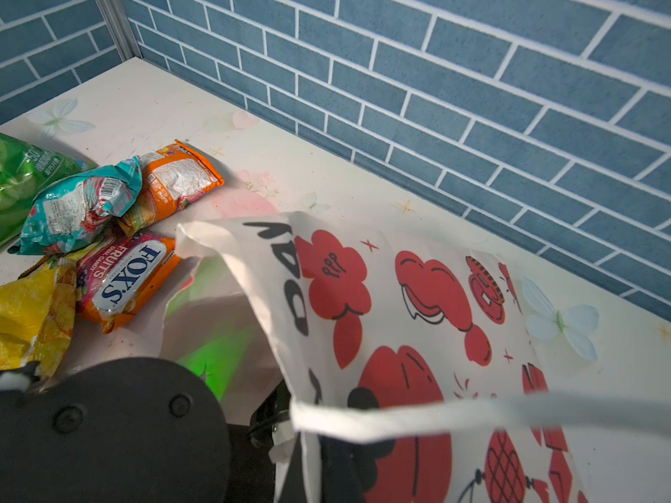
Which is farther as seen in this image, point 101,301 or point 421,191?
point 421,191

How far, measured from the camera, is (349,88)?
0.45m

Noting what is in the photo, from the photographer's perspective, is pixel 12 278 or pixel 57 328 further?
pixel 12 278

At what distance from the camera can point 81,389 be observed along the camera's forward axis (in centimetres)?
7.0

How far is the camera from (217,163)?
0.47 metres

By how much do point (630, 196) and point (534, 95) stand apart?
16.4cm

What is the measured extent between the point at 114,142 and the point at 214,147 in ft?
0.55

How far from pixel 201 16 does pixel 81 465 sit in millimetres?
634

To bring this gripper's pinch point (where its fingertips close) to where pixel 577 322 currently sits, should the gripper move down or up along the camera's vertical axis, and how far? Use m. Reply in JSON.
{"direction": "down", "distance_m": 0.035}

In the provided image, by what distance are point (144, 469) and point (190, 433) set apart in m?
0.01

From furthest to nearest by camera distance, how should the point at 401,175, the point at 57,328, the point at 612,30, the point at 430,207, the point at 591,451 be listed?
the point at 401,175 > the point at 430,207 > the point at 591,451 > the point at 612,30 > the point at 57,328

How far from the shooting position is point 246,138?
0.51 meters

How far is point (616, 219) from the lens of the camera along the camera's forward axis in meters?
0.39

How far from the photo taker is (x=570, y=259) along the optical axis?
0.46 m

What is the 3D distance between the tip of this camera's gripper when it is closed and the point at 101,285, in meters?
0.32

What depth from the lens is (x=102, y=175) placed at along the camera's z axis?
0.32m

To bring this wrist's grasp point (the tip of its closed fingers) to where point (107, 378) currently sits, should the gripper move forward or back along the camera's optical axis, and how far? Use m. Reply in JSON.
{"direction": "back", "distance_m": 0.017}

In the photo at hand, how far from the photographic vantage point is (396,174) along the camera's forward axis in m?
0.51

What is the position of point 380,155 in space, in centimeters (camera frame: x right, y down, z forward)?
(7.6, -15.4, 50.2)

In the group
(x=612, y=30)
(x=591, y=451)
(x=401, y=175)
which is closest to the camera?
(x=612, y=30)

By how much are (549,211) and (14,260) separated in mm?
719

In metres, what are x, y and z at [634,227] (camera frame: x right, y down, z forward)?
(0.376, -0.028, 0.385)

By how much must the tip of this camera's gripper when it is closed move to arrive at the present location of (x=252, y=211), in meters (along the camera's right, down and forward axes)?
(-0.119, -0.110, 0.332)

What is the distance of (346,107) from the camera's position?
473 mm

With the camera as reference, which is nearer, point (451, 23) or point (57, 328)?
point (57, 328)

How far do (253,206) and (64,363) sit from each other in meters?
0.28

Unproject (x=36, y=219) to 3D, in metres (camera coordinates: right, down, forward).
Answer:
(-0.335, -0.034, 0.295)
